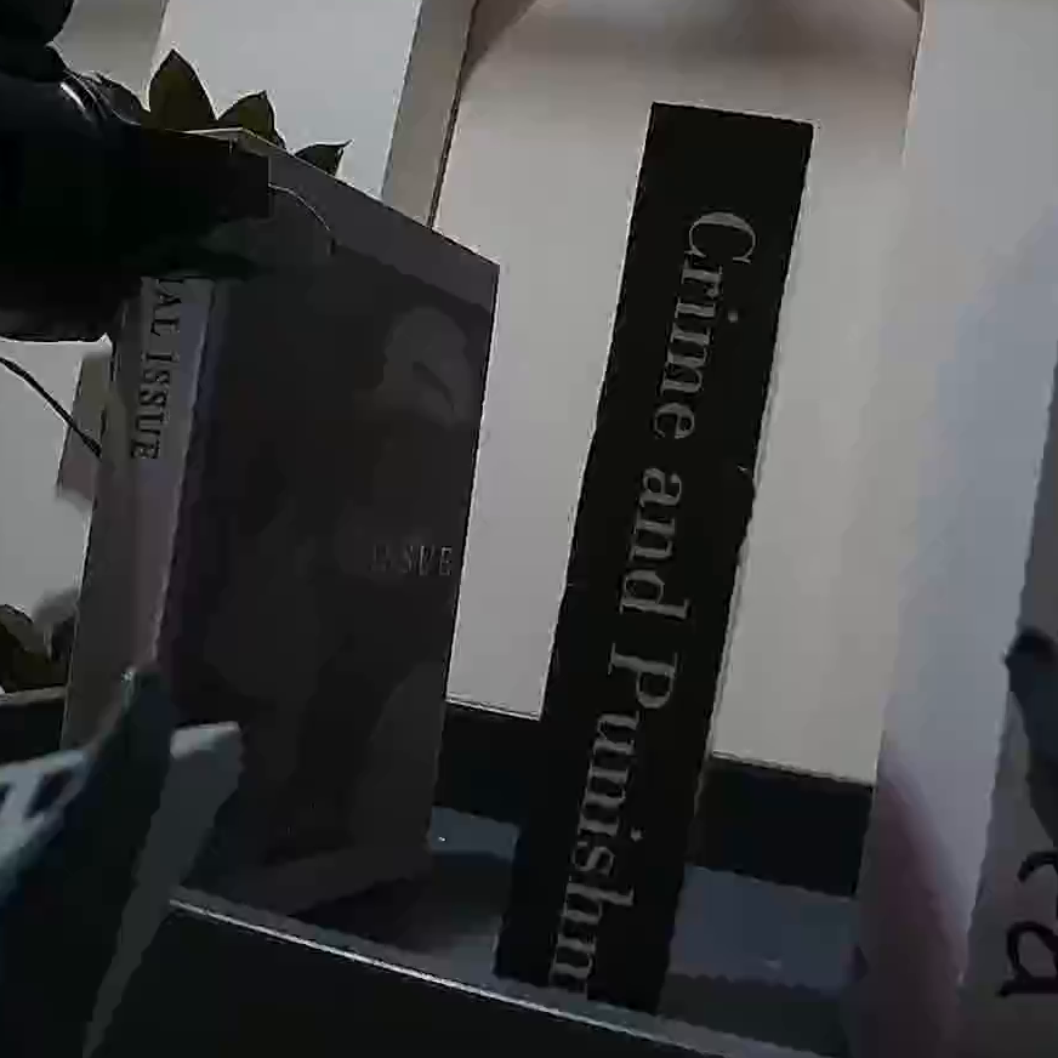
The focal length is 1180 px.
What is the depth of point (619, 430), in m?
0.283
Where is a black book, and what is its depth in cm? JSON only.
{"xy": [661, 524], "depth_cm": 28.0}
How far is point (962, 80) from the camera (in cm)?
168.0
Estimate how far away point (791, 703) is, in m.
1.795
